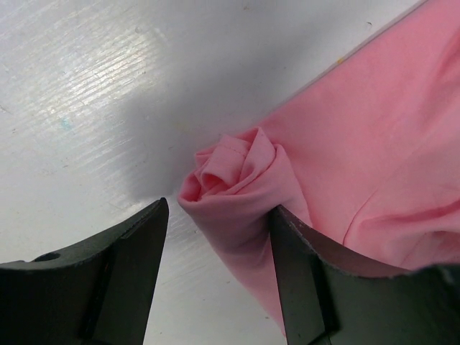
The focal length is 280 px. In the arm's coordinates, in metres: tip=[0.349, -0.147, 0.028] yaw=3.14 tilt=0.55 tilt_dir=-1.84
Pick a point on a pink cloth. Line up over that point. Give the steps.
Pink cloth: pixel (361, 149)
Going straight down, the gripper lands at: (217, 207)
Error right in the image ≈ 0.088 m
Error up in the image ≈ 0.025 m
Image right, in the arm's axes = (cos(yaw), sin(yaw)) = (cos(3.14), sin(3.14)) = (-1.000, 0.002)
Image up, in the arm's axes = (-sin(yaw), cos(yaw)) = (-0.002, -1.000)
Move = error right × image right + error up × image up = 0.088 × (-1.000, 0.002) + 0.025 × (-0.002, -1.000) = (-0.088, -0.025) m
Goal = tip + move = (0.349, -0.147) + (-0.088, -0.025) = (0.261, -0.172) m
Distance to move = √((-0.088)² + (-0.025)²) = 0.091 m
Already lined up (within 0.02 m)? 0.091 ≥ 0.02, so no
